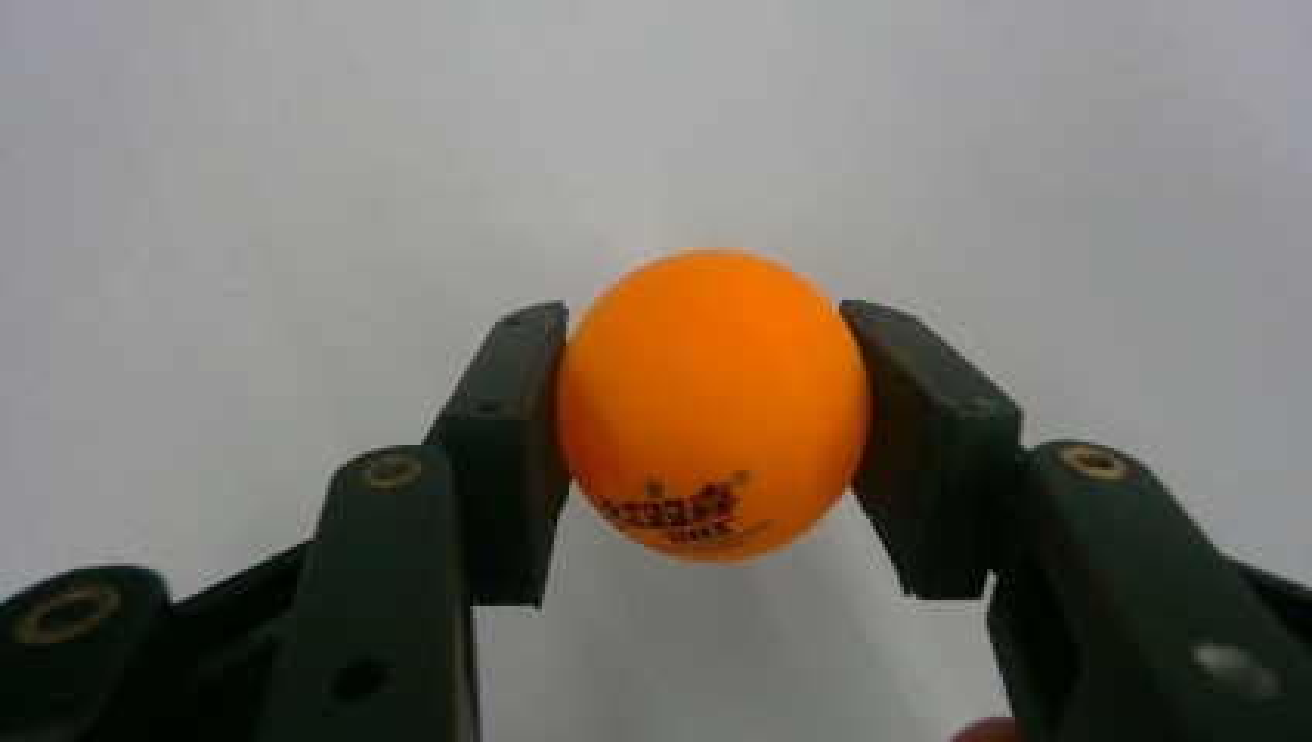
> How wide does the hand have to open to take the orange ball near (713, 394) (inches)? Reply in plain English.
The breadth of the orange ball near (713, 394) is about 1.6 in.
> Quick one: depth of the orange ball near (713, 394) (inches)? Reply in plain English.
From where the picture was taken, the orange ball near (713, 394) is about 3.2 in away.
